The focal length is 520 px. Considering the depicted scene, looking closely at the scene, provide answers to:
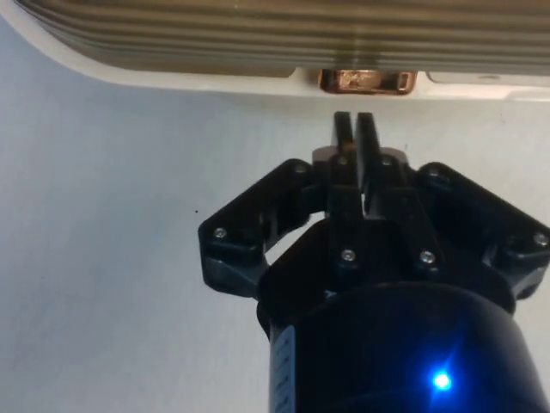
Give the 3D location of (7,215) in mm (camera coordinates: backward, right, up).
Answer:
(-422, -215, 0)

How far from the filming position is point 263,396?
0.500m

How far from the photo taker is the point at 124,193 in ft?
1.366

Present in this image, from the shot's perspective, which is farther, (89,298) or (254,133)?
(89,298)

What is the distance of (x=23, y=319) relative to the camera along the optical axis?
1.508ft

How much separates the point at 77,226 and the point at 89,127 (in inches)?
3.30

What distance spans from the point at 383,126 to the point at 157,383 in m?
0.309

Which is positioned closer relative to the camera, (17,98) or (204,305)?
(17,98)

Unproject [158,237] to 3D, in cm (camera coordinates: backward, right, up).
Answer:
(-43.2, -9.8, -1.8)

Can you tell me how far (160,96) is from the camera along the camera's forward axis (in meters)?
0.387

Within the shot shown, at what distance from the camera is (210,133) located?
39.9cm

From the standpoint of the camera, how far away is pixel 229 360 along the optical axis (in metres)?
0.482

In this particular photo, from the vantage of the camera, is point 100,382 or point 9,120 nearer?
point 9,120

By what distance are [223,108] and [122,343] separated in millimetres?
232

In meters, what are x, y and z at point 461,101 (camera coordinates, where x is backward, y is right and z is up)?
(-0.390, 0.137, 0.084)

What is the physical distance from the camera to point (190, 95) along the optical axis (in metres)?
0.387

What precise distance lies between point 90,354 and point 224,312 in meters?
0.129

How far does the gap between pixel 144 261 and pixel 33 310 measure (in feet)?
0.359

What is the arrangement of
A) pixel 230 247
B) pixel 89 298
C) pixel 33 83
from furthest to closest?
pixel 89 298, pixel 33 83, pixel 230 247

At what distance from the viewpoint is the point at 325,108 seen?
1.284 ft

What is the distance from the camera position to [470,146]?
40.5 cm

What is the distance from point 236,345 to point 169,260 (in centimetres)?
10.3

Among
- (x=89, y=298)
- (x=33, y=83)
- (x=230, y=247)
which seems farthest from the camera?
(x=89, y=298)
